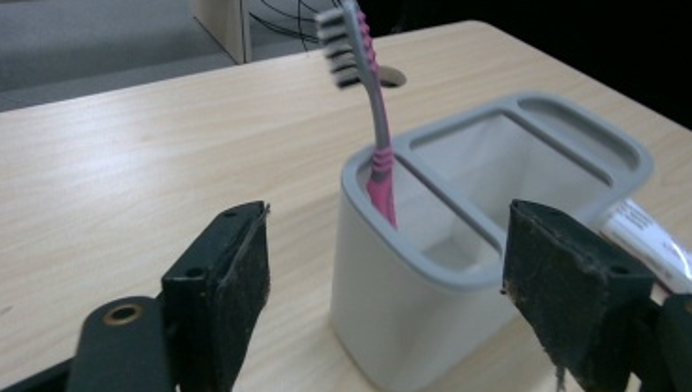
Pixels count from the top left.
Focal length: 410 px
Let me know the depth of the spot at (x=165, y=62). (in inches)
Approximately 64in.
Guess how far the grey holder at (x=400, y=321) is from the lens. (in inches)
Somewhere near 6in.
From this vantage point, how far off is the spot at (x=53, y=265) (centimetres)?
About 24cm.
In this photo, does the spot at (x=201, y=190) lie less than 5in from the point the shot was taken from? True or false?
false
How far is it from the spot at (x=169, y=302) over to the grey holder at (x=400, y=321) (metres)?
I get 0.11m.
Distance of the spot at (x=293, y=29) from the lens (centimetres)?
Roughly 191cm.
